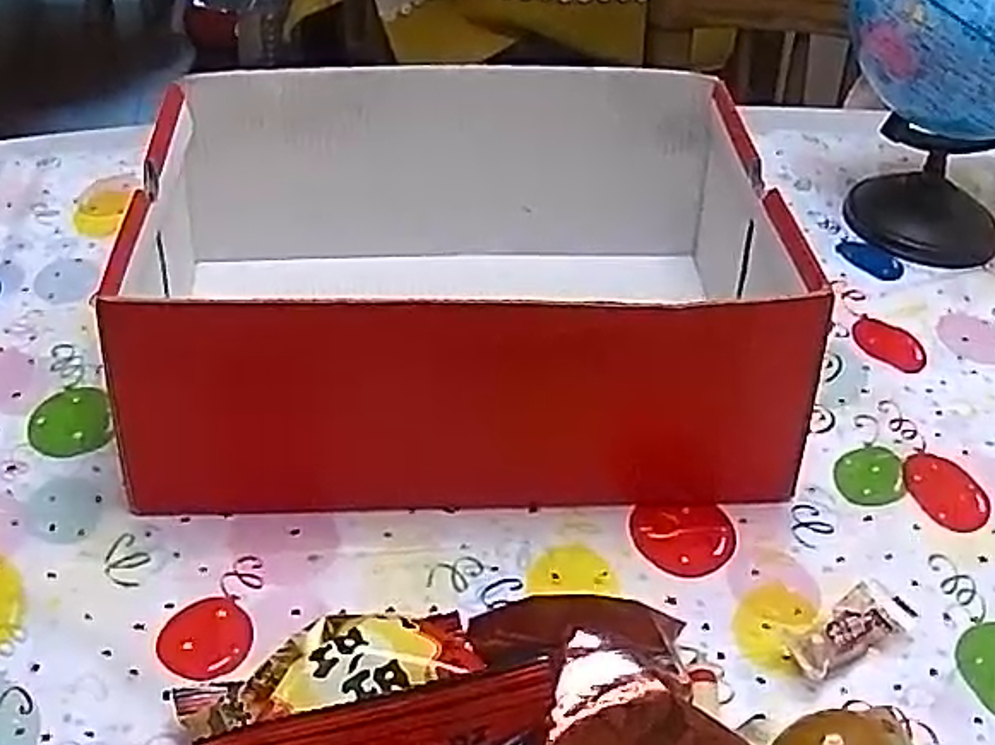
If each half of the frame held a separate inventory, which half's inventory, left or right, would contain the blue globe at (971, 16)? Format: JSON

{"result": "right"}

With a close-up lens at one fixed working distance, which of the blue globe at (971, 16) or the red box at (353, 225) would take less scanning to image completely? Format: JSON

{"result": "the blue globe"}

